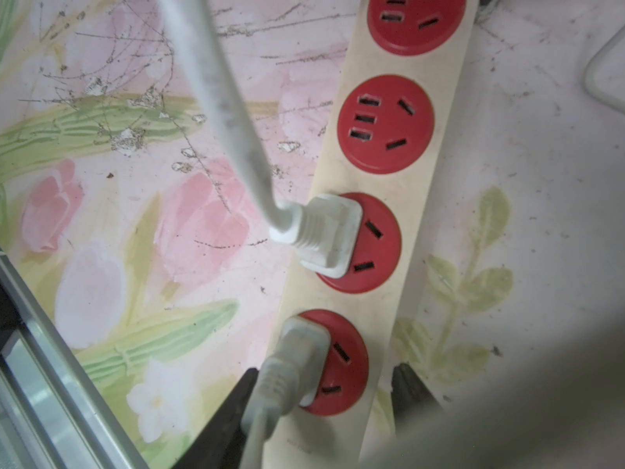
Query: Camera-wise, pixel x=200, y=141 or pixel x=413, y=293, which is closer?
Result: pixel x=413, y=293
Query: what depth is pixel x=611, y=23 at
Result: 4.1 inches
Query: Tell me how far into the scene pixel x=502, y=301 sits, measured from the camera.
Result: 4.4 inches
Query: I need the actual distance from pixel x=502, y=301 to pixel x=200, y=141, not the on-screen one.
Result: 7.2 inches
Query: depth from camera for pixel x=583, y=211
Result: 4.1 inches
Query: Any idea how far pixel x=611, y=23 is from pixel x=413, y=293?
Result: 5.4 inches
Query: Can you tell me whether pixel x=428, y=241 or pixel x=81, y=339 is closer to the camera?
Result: pixel x=428, y=241
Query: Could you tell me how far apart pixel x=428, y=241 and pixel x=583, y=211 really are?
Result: 2.5 inches
